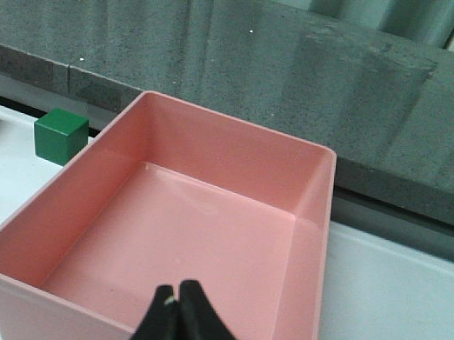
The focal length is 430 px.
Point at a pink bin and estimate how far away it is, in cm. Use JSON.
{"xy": [39, 316], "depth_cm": 29.9}
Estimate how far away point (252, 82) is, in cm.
62.6
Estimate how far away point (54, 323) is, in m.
0.299
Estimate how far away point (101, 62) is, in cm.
57.3
